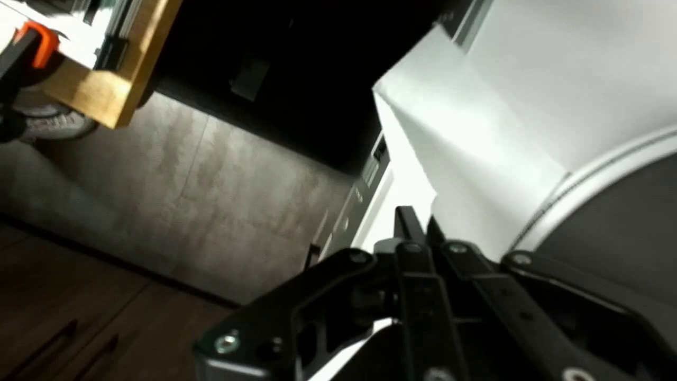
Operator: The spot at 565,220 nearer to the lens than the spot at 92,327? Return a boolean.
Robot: true
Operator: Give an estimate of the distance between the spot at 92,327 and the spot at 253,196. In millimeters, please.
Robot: 577
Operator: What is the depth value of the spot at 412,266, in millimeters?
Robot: 117
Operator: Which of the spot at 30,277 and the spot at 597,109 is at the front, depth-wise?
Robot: spot at 597,109
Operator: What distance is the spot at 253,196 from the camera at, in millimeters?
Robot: 1315
